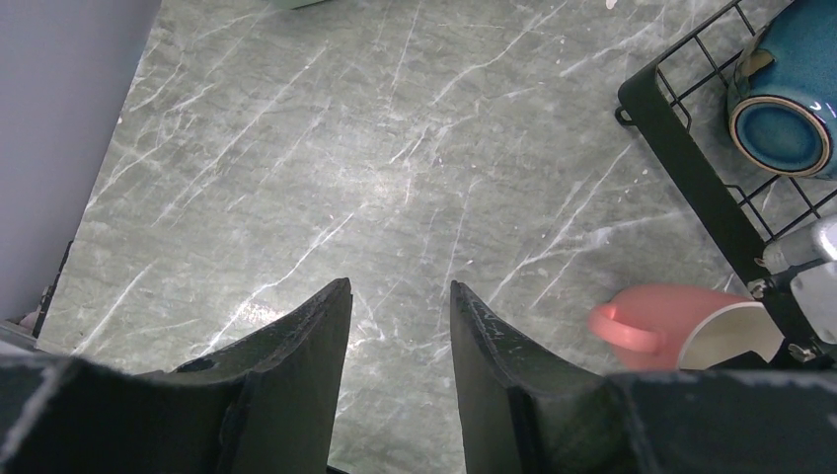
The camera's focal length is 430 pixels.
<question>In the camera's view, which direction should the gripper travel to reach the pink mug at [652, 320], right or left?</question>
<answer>right</answer>
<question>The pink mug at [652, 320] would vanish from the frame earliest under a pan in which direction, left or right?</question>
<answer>left</answer>
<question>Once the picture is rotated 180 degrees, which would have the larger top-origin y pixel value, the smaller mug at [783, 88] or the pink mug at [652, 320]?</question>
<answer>the smaller mug</answer>
